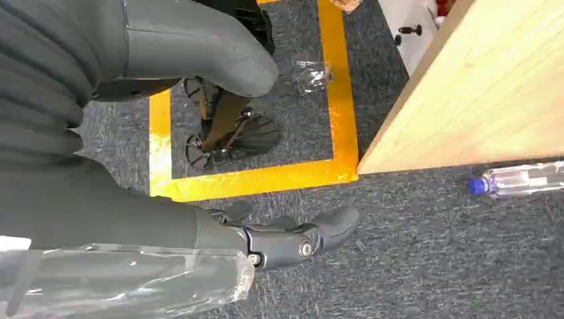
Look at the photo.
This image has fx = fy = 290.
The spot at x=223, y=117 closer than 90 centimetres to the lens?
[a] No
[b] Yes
[b] Yes
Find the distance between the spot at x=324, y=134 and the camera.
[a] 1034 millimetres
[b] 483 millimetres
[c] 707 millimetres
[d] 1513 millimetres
[c] 707 millimetres
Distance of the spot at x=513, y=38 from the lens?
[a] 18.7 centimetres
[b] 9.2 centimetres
[a] 18.7 centimetres
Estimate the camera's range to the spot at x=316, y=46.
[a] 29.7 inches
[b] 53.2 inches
[a] 29.7 inches
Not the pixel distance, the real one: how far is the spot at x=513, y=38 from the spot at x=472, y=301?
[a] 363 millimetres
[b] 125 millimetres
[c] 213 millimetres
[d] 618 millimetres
[d] 618 millimetres
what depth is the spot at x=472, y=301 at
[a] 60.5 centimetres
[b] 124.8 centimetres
[a] 60.5 centimetres
